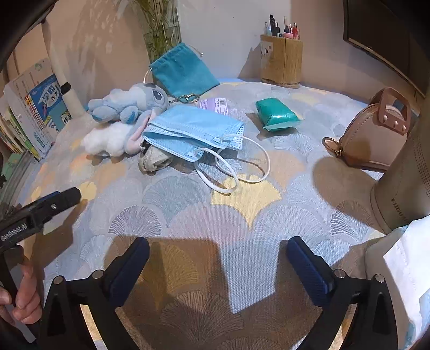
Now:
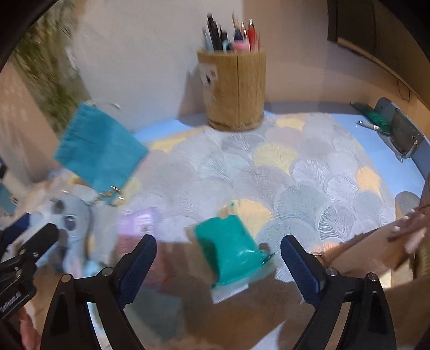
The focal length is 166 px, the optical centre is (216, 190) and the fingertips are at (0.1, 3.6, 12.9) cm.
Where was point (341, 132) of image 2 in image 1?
[354, 104]
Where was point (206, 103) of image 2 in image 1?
[262, 67]
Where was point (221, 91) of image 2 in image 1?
[273, 58]
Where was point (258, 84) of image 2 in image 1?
[297, 59]
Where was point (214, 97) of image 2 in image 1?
[268, 62]
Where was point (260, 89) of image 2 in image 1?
[297, 63]
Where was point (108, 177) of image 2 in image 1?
[188, 89]
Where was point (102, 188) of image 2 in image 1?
[181, 94]
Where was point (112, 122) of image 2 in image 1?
[198, 61]
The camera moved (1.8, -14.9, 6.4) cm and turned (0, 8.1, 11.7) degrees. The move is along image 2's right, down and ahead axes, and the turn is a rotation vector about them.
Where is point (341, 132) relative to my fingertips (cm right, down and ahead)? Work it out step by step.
Same point in image 1: (354, 104)
Lens distortion: too large to triangulate
Depth ≈ 20.9 cm
Right of the camera ≈ 21.2 cm
Down from the camera ≈ -9.8 cm
From the fingertips = (right, down, depth) - fingertips = (21.2, -9.8, 20.9) - (0.1, 3.6, 12.9) = (21.1, -13.4, 8.0) cm
Between the fingers? no
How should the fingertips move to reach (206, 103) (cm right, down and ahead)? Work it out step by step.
Same point in image 1: (262, 67)
Lens distortion: too large to triangulate
Depth ≈ 21.8 cm
Right of the camera ≈ -1.5 cm
Down from the camera ≈ -12.6 cm
From the fingertips = (right, down, depth) - fingertips = (-1.5, -12.6, 21.8) - (0.1, 3.6, 12.9) = (-1.6, -16.2, 8.9) cm
Between the fingers? no
